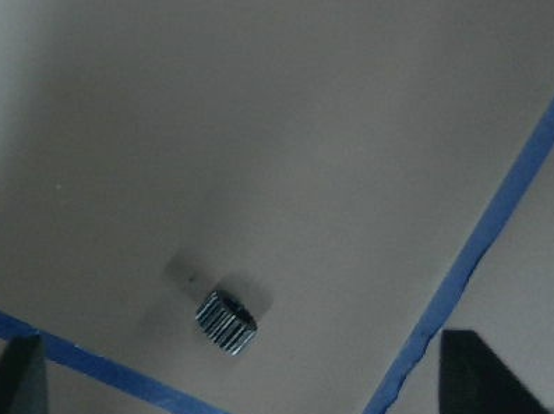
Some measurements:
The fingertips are 88 millimetres off the table.
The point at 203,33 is 0 millimetres above the table.
